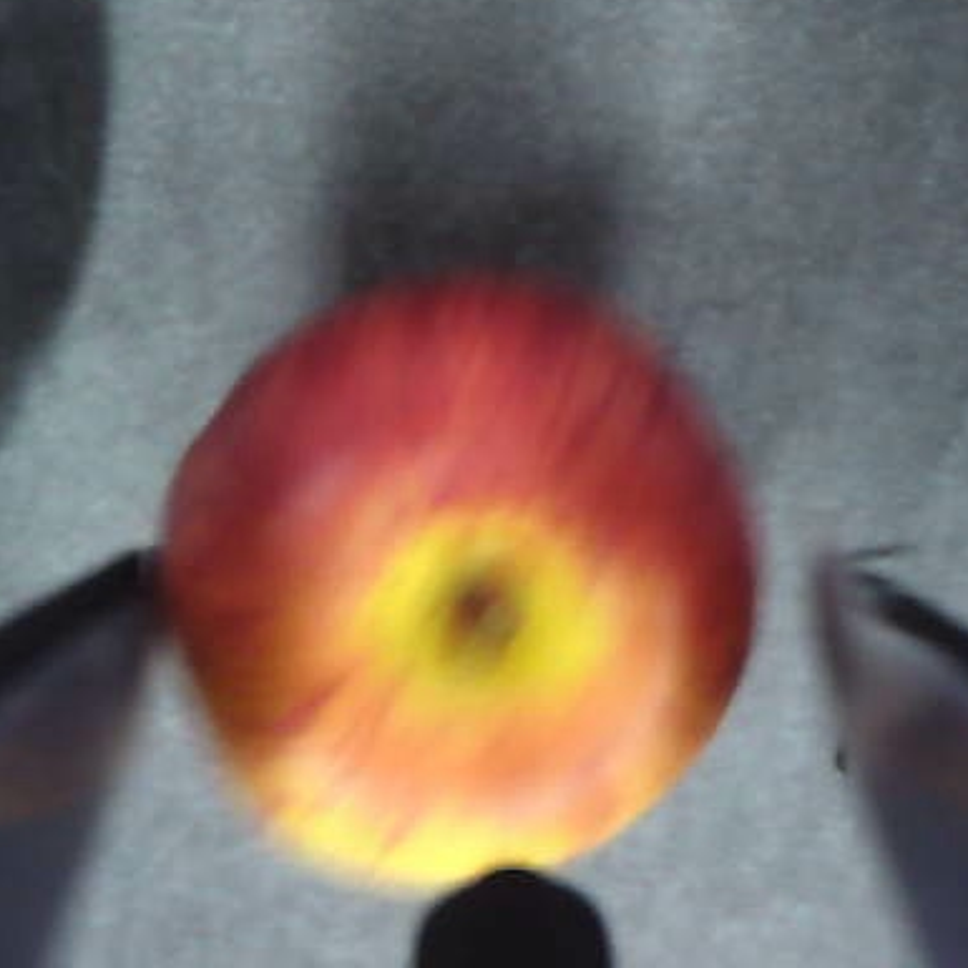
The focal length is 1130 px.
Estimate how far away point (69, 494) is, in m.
0.183
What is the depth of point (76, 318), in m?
0.181
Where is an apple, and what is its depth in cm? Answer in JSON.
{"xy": [461, 541], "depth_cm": 11.2}
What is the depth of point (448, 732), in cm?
11.3
